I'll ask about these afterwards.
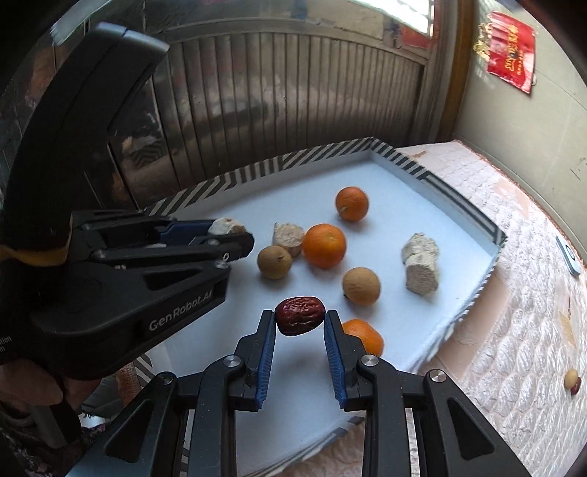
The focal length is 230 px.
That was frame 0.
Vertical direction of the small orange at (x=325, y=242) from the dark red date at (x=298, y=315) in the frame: up
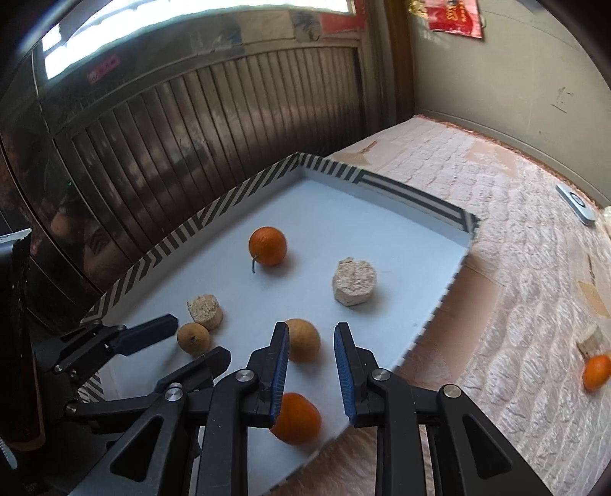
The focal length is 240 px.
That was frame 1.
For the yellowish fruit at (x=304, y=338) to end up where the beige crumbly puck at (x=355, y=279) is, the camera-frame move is 34 millimetres right, 32 millimetres up and 25 millimetres forward.
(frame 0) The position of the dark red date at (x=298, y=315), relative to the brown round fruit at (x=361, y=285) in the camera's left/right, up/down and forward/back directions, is 42 millimetres left, 12 millimetres down and 30 millimetres back.
